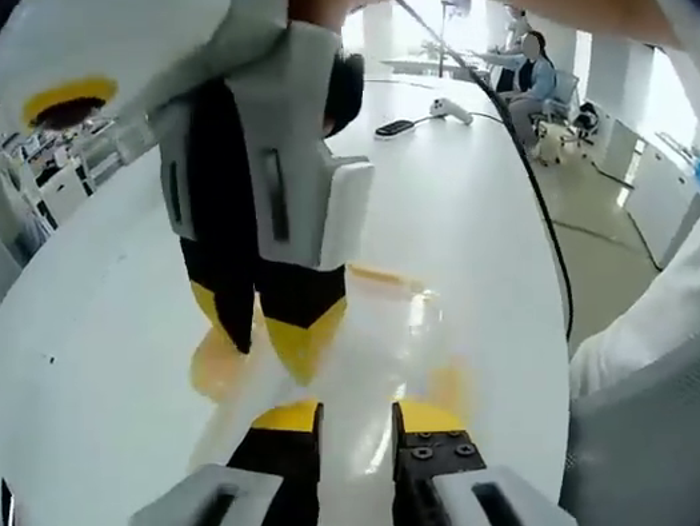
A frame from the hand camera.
1. In this photo, does pixel (402, 439) lie less than 150mm from the point the shot was taken from? Answer yes or no.
yes
2. how far pixel (543, 291) from pixel (386, 358)
Answer in mm.
188
3. I want the one farther from the camera, pixel (543, 291) or pixel (154, 252).
pixel (154, 252)
4. Compute the depth of pixel (386, 358) in camera coordinates. Answer in mm.
221
5. How far would I have to move to get from pixel (402, 439) to pixel (599, 298) in a straight line? Answer in mm.
1794
